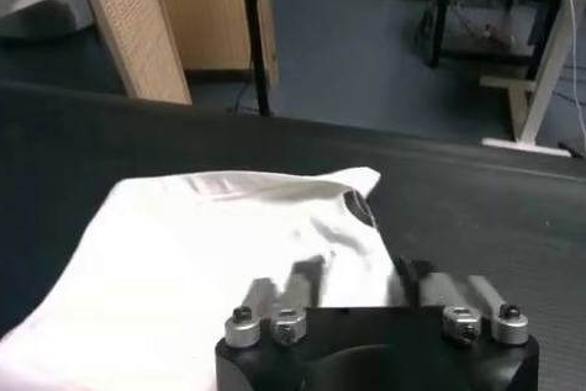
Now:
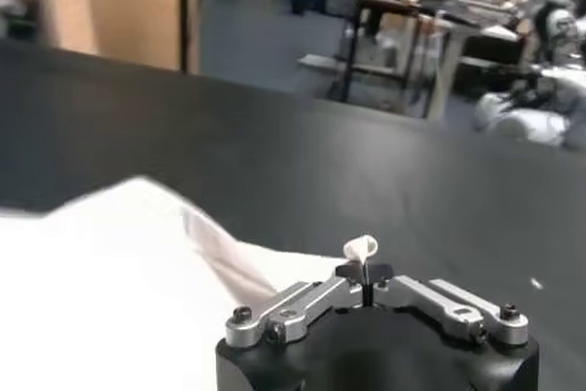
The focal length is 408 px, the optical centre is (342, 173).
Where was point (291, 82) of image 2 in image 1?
[377, 14]
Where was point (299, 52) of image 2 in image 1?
out of view
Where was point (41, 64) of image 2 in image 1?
[27, 128]
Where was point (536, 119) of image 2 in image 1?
out of view
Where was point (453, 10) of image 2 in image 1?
out of view
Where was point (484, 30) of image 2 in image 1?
out of view
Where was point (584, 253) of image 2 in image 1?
out of view
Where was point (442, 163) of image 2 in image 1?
out of view
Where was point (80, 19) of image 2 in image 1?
out of view
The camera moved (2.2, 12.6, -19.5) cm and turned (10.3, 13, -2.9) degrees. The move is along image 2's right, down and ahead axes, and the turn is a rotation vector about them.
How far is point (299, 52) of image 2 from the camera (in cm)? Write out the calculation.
Same point in image 1: out of view, so can't triangulate
Depth by eye ≈ 387.8 cm
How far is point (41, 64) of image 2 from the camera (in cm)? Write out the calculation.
Same point in image 1: (27, 128)
Lens distortion: small
Without the rotation = (27, 128) rotated by (-10.3, -13, 2.9) degrees = (-150, 178)
Shift in x = -150 - 41 = -191 px
Pixels from centre = -150 - 342 = -492 px
Depth = (focal length * move right - pixels from centre * move ahead) / shift = (408 * 2.2 - (-492) * (-19.5)) / (-191) = (897.6 - 9594) / (-191) = -8696.4 / (-191) = 45.5 cm
